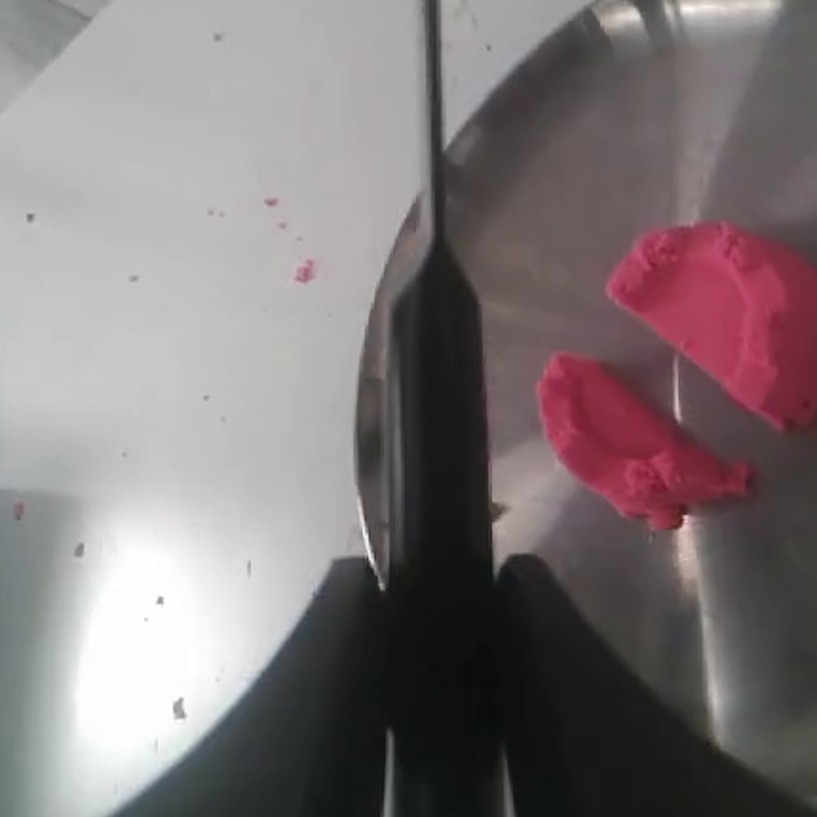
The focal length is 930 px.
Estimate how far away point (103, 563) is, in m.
0.541
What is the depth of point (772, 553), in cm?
25.7
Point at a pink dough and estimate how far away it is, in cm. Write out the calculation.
Pixel: (734, 299)
Endpoints: (697, 363), (790, 250)
Apparent size = sqrt((790 - 697)^2 + (363 - 250)^2) = 146 px
Real size ≈ 4.0 cm
Distance = focal length * real size / apparent size = 930 * 4.0 / 146 = 25.5 cm
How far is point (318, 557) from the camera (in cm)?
40.7
